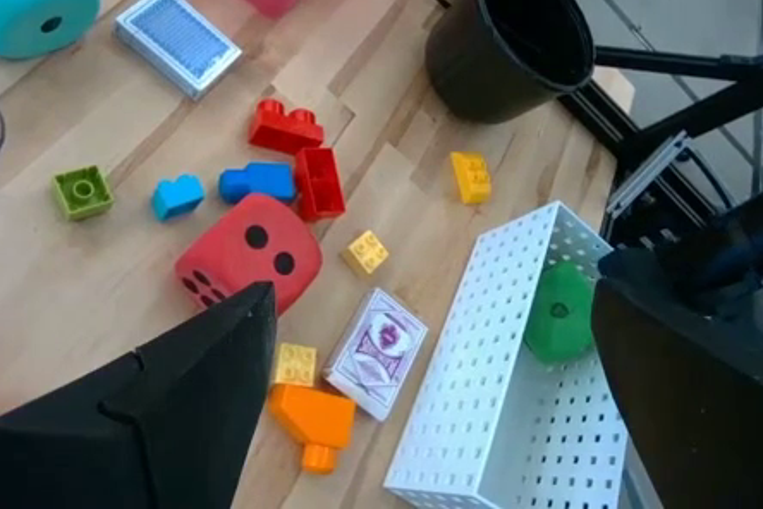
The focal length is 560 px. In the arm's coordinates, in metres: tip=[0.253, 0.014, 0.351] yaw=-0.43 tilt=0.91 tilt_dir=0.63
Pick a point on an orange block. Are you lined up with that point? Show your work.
Orange block: pixel (313, 413)
Where the gripper would land if lowered straight down: (134, 405)
Offset right in the image ≈ 0.127 m
Offset up in the image ≈ -0.002 m
Image right, in the arm's axes = (cos(yaw), sin(yaw)) = (cos(-0.43), sin(-0.43)) = (0.909, -0.417)
Image up, in the arm's axes = (-sin(yaw), cos(yaw)) = (0.417, 0.909)
Move = offset right · image right + offset up · image up = 0.127 · (0.909, -0.417) + (-0.002) · (0.417, 0.909) = (0.115, -0.055) m
New position = tip + move = (0.253, 0.014) + (0.115, -0.055) = (0.368, -0.041) m
Distance to move = √(0.115² + (-0.055)²) = 0.127 m
Lined up (within 0.02 m)? 0.127 ≥ 0.02, so no
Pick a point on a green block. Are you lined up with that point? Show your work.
Green block: pixel (85, 198)
Where the gripper would land if lowered straight down: (134, 405)
Offset right in the image ≈ -0.061 m
Offset up in the image ≈ 0.138 m
Image right, in the arm's axes = (cos(yaw), sin(yaw)) = (cos(-0.43), sin(-0.43)) = (0.909, -0.417)
Image up, in the arm's axes = (-sin(yaw), cos(yaw)) = (0.417, 0.909)
Move = offset right · image right + offset up · image up = -0.061 · (0.909, -0.417) + 0.138 · (0.417, 0.909) = (0.002, 0.151) m
New position = tip + move = (0.253, 0.014) + (0.002, 0.151) = (0.255, 0.165) m
Distance to move = √(0.002² + 0.151²) = 0.151 m
Lined up (within 0.02 m)? 0.151 ≥ 0.02, so no
